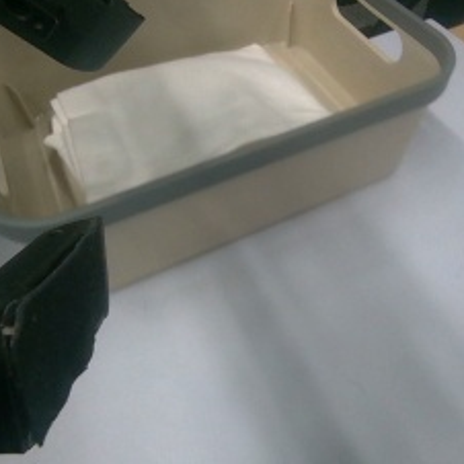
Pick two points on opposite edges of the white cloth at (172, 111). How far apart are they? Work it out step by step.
Physical size ≈ 17.3 cm
Opposite edges: (58, 153), (285, 70)
Size in the image = √((285 − 58)² + (153 − 70)²) = 242 px
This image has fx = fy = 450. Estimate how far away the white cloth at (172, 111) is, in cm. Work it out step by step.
Depth = focal length × physical size ÷ size in the image = 450 × 17.3 ÷ 242 = 32.2 cm
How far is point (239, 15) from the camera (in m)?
0.370
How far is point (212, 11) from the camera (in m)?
0.357
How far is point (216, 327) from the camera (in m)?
0.253
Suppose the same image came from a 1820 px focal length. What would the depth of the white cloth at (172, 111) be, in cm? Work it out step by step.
Depth = focal length × physical size ÷ size in the image = 1820 × 17.3 ÷ 242 = 130.1 cm
